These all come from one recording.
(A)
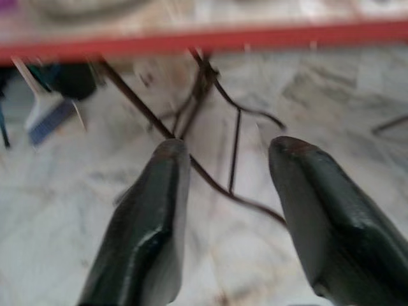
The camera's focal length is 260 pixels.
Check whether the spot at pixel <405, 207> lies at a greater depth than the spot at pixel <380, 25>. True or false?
True
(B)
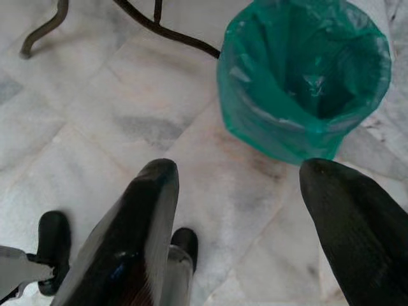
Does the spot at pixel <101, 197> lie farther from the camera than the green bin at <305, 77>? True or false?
True
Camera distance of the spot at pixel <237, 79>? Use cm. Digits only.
41.9
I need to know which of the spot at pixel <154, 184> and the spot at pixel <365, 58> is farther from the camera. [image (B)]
spot at pixel <365, 58>
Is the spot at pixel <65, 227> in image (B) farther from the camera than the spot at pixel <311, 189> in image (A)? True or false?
True
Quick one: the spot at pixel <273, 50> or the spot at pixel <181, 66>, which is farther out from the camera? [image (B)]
spot at pixel <181, 66>
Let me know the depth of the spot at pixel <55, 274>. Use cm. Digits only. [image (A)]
85.5
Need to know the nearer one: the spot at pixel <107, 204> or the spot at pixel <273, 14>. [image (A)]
spot at pixel <273, 14>
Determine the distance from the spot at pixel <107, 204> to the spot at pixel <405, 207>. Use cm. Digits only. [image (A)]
106.3
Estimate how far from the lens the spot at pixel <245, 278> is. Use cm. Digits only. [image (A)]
76.4
